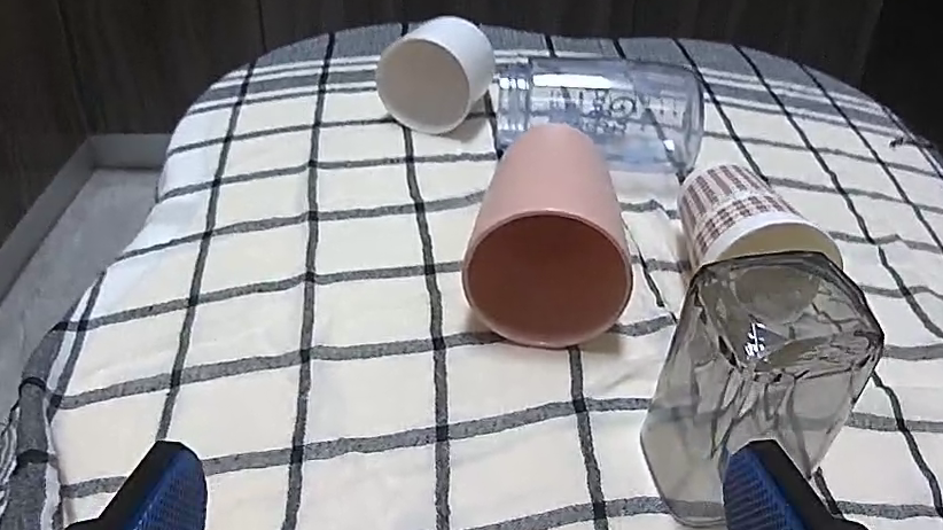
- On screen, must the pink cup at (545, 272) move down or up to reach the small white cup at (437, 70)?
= up
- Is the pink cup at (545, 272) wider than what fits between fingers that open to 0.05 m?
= yes
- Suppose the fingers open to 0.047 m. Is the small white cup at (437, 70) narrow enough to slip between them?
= no
